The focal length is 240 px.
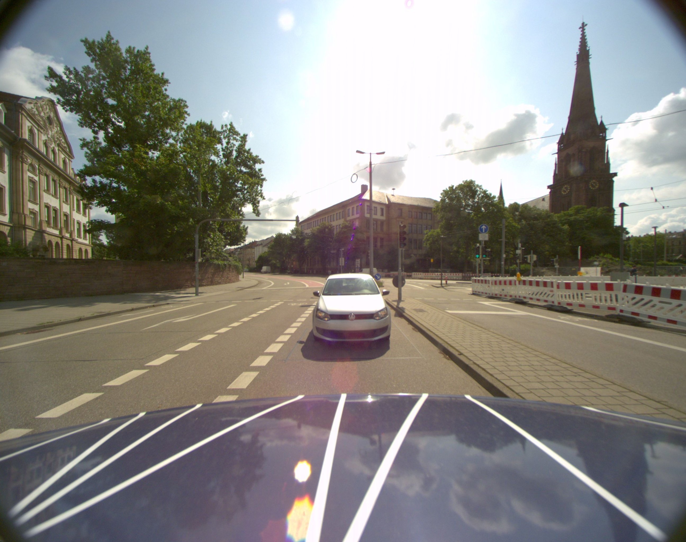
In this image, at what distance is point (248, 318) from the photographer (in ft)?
28.4

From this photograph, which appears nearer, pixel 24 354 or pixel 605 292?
pixel 24 354

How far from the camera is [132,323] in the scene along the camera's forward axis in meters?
8.50

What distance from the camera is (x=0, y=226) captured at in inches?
923

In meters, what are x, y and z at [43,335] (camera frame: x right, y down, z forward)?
(-8.92, 1.82, 7.13)

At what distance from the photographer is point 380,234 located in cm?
6525

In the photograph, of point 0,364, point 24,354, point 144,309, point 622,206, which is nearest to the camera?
point 0,364

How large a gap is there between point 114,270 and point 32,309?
580cm

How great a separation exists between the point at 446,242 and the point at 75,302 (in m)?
54.0

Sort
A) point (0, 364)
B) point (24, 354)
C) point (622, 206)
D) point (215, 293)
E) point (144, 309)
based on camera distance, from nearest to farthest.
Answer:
point (0, 364), point (24, 354), point (144, 309), point (622, 206), point (215, 293)

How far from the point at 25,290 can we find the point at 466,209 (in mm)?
56648

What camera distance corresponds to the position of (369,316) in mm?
4685

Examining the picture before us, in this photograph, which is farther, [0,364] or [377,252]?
[377,252]

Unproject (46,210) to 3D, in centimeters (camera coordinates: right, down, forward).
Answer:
(-3753, -797, 3038)

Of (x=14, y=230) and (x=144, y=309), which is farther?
(x=14, y=230)

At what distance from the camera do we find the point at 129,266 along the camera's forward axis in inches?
655

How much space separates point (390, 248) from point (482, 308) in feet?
160

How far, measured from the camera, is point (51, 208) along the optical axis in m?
31.6

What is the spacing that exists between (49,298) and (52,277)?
1.18 meters

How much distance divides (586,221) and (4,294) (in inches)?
3839

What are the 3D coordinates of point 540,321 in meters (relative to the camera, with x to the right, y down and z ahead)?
(6.23, 1.53, 7.65)

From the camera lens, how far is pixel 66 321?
8343 mm

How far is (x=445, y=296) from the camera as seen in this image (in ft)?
49.1
